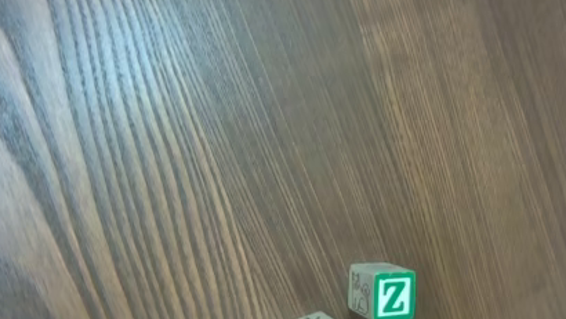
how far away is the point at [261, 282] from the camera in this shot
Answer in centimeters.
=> 26.8
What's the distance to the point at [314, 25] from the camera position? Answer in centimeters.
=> 28.6
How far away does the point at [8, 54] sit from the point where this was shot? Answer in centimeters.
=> 22.9
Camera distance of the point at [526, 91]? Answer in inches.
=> 13.6
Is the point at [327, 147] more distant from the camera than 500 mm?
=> No
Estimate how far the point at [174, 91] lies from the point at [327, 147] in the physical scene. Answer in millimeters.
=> 99
